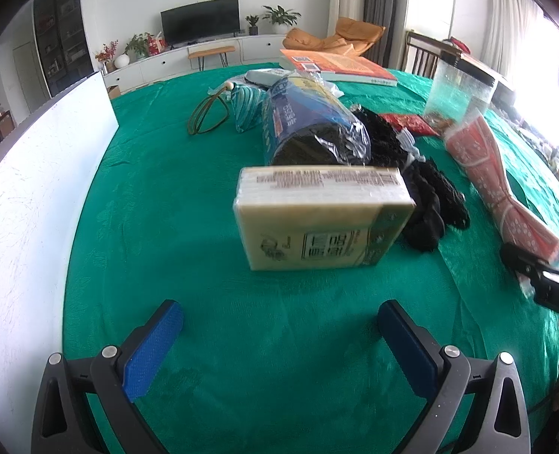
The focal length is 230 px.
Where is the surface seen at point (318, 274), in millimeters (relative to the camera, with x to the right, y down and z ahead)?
(21, 26, 123)

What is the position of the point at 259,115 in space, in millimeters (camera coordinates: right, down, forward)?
(-20, -112, 213)

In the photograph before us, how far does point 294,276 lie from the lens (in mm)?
123

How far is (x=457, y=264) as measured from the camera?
0.123 meters

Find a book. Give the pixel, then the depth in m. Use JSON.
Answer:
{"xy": [335, 66], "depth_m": 0.339}

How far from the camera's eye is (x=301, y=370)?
9.2 centimetres

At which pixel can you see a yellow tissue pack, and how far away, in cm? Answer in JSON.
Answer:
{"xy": [322, 217], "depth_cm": 8.9}

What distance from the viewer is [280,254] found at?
0.359 feet

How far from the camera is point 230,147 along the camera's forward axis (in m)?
0.199

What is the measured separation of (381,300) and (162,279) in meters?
0.125

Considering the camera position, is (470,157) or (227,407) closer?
(227,407)

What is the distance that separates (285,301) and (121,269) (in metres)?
0.107

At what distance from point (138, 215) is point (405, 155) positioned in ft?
0.647

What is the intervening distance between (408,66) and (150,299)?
271.7 centimetres

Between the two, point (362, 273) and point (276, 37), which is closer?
point (362, 273)

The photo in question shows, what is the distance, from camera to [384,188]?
0.089 meters

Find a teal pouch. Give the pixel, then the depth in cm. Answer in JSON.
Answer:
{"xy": [247, 105], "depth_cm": 20.1}

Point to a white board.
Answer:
[25,187]

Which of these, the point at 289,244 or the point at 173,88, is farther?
the point at 173,88

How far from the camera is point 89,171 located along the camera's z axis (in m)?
0.179

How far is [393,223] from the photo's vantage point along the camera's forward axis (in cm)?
9.3

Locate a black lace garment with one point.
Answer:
(425, 191)
